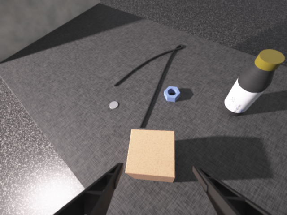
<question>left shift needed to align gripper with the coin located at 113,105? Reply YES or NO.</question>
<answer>YES</answer>
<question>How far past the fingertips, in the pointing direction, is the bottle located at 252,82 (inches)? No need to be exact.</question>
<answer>Something like 4 in.</answer>
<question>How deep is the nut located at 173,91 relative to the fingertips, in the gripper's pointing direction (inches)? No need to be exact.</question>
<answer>8 in.</answer>
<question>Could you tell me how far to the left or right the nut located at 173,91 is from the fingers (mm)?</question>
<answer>Roughly 49 mm to the right for the nut located at 173,91.</answer>
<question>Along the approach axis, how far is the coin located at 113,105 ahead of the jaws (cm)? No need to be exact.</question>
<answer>21 cm.</answer>
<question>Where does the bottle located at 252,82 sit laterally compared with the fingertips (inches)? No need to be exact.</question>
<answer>It comes to 6 in to the right.</answer>
